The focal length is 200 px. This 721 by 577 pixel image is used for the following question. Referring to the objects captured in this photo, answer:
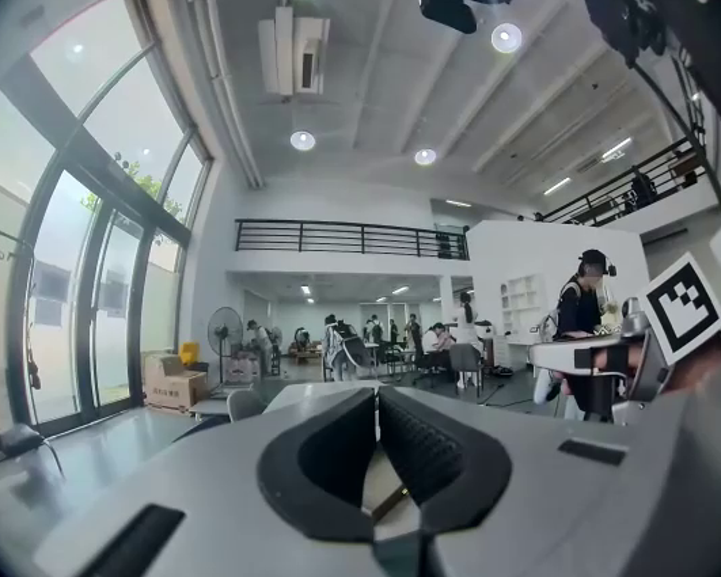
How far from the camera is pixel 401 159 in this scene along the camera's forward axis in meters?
5.558

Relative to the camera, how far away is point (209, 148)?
302.0 cm

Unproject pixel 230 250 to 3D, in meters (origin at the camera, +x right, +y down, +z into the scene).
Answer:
(-3.100, -0.887, 4.307)

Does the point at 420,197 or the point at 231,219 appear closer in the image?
the point at 231,219

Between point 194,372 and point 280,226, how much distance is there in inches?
145.93

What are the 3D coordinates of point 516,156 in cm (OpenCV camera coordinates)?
(499.3, -423.7, 473.1)

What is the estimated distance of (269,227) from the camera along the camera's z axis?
4718 millimetres

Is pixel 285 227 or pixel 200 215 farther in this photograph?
pixel 285 227

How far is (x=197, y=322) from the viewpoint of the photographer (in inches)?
118.76

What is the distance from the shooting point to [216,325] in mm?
2889

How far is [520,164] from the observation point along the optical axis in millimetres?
4985

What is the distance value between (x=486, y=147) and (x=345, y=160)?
436.0 cm

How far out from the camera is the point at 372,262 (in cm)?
487.5

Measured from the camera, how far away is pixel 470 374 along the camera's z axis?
120.04 inches

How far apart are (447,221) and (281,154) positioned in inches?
220.29

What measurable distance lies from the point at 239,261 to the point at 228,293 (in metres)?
0.820

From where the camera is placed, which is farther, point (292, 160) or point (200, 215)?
point (292, 160)

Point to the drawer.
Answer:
(389, 496)
